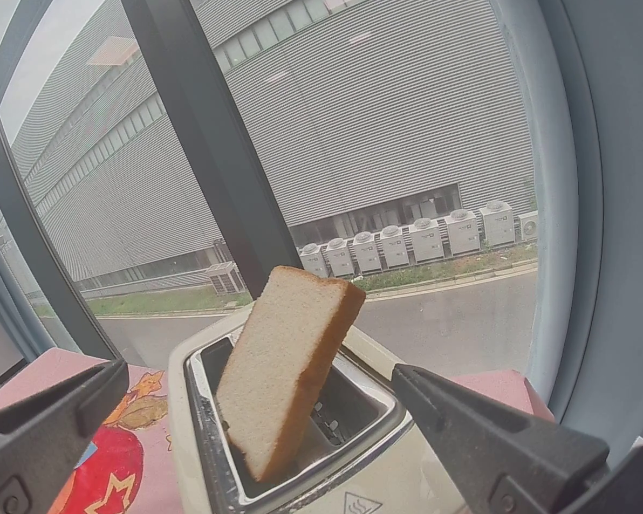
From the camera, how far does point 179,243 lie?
81.9 cm

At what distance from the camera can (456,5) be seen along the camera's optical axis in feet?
1.29

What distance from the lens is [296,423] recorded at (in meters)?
0.11

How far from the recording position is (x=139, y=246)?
2.884 ft

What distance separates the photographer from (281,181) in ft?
2.08

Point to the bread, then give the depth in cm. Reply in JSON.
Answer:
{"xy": [284, 372], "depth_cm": 12.2}

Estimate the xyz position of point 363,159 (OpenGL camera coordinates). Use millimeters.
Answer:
(93, 200, -569)

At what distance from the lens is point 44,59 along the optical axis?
551 millimetres

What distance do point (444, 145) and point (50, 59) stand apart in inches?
51.07

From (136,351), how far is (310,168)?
1434 mm

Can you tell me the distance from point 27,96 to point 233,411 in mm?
1489

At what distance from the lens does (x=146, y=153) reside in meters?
0.68

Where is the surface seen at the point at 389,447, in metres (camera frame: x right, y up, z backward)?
(0.030, -0.077, -0.104)

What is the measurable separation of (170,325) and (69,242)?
69.1 centimetres

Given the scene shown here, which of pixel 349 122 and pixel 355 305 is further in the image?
pixel 349 122

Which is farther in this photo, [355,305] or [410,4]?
[410,4]

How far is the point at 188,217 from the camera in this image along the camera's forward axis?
75.7 cm

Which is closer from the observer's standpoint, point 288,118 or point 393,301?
point 288,118
